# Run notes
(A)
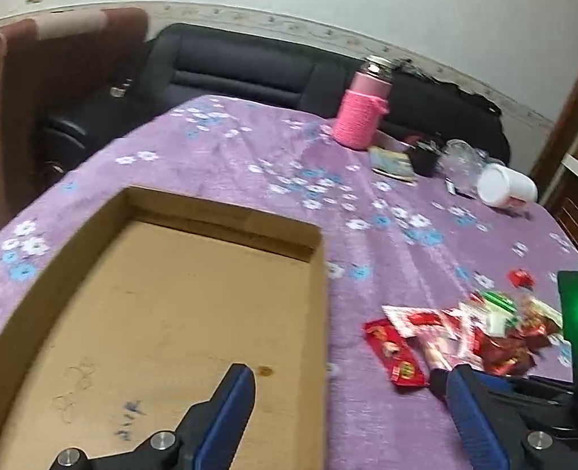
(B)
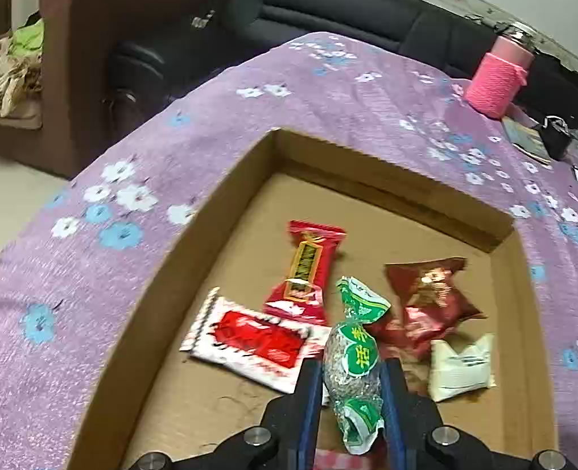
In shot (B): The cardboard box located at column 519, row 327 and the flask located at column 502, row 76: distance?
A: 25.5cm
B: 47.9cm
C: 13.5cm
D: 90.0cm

B

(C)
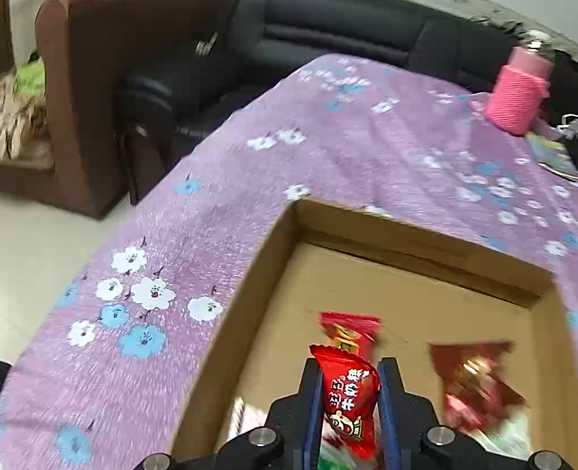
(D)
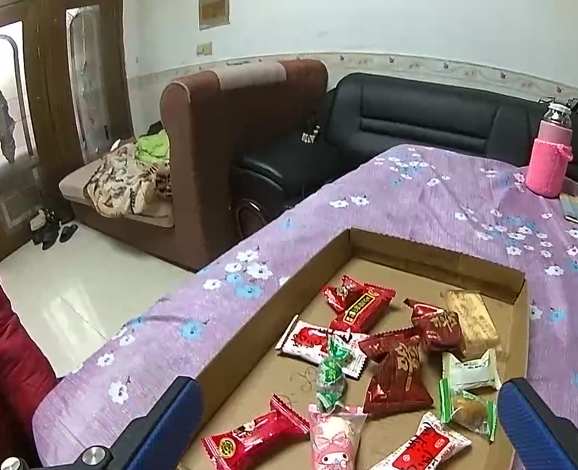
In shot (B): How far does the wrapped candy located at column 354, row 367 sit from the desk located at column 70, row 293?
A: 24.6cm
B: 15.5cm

B

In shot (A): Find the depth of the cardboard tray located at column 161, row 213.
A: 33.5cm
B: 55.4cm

A

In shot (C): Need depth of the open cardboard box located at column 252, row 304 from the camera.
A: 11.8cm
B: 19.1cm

B

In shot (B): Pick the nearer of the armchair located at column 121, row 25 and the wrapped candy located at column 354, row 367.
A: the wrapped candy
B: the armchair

A

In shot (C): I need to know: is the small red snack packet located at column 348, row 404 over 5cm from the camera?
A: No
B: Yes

B

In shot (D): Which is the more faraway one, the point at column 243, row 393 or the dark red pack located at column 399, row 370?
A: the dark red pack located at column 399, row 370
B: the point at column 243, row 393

B

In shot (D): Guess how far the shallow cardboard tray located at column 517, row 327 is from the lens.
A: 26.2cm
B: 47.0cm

A

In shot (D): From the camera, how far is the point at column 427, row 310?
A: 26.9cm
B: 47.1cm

A

